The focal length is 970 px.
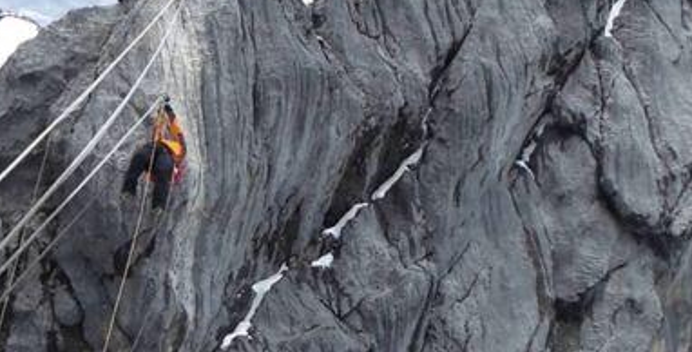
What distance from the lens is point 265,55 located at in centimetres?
2057

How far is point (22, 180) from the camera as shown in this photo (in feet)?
59.8

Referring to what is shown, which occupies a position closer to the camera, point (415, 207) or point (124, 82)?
point (124, 82)

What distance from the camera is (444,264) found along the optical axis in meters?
26.0

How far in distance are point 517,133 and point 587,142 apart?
8.43 ft

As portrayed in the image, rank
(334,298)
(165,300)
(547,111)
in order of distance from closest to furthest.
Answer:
(165,300) < (334,298) < (547,111)

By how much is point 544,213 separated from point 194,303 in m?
13.9

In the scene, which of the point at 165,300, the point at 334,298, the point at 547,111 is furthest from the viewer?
the point at 547,111

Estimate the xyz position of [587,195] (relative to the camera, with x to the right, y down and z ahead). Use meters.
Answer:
(7.21, 0.56, 29.57)

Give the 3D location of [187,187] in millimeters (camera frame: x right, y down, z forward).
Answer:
(-2877, 215, 17422)

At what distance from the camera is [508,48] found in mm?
26818

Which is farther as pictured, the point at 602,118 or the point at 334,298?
the point at 602,118

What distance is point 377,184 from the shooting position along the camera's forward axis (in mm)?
25182

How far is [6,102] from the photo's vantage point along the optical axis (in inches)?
764

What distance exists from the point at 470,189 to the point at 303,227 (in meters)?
5.78

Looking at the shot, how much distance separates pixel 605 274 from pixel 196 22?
15.9m

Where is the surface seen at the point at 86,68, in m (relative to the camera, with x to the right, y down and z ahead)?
(-5.35, -2.22, 19.58)

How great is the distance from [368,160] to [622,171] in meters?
9.50

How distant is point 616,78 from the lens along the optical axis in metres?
30.1

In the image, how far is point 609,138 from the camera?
29655mm

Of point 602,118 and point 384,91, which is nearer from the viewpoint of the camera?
point 384,91

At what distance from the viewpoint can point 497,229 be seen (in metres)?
27.7

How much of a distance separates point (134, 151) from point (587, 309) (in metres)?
17.2
